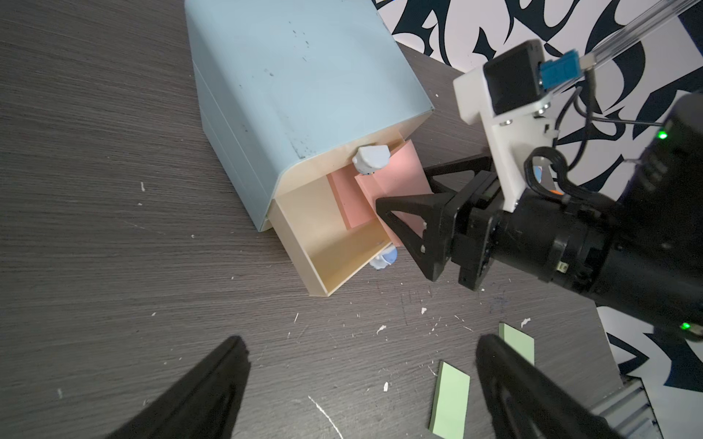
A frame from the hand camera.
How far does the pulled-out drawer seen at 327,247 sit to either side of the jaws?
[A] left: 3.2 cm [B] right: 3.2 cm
A
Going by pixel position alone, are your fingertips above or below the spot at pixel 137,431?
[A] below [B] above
B
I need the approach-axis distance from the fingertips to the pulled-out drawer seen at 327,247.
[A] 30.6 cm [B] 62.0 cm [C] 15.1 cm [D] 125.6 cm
C
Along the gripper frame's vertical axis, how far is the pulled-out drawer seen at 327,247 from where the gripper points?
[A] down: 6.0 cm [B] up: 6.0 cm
A
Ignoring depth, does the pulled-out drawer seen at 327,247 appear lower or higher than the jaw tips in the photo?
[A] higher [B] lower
A
